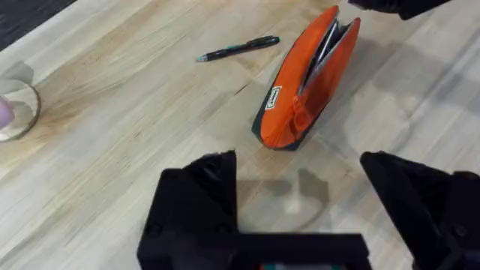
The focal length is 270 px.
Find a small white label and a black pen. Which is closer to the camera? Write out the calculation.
Small white label: at (275, 90), depth ≈ 39.5 cm
Black pen: at (265, 41), depth ≈ 46.3 cm
Compare the depths: 39.5 < 46.3
Closer: small white label
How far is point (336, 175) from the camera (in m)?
0.416
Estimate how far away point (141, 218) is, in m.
0.386
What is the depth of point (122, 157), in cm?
40.7
